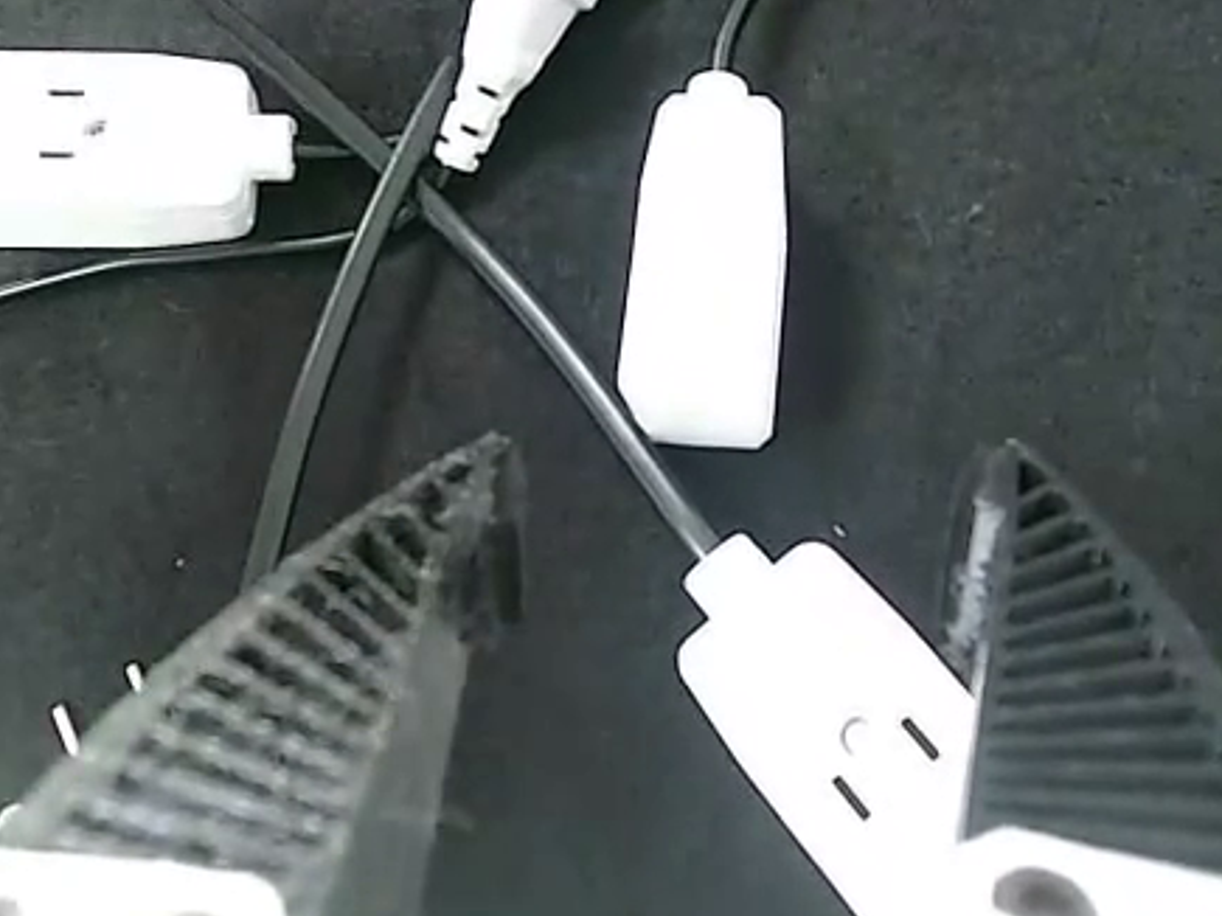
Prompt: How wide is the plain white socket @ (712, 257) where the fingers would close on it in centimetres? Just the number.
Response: 2.4

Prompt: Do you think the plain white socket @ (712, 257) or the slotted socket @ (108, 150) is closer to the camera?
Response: plain white socket

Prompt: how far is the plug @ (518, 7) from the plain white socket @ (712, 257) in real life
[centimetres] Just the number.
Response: 6.1

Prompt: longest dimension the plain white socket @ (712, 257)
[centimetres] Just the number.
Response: 5.7

